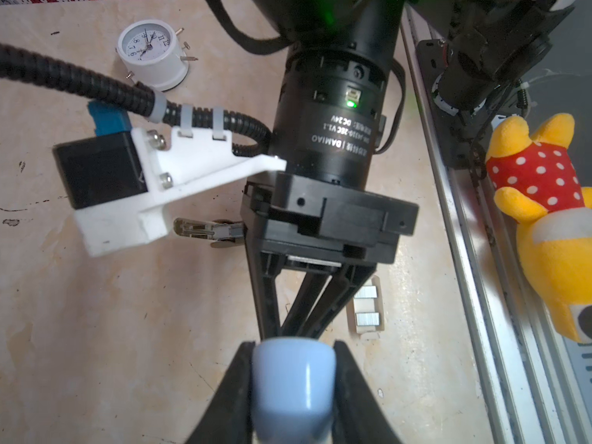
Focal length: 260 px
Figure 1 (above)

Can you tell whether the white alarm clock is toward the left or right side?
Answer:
left
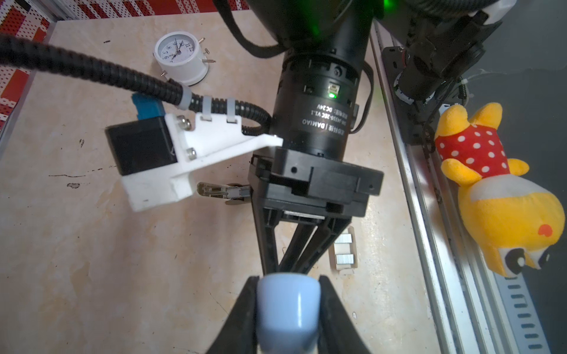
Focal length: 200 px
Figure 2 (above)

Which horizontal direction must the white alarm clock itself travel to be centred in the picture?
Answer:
right
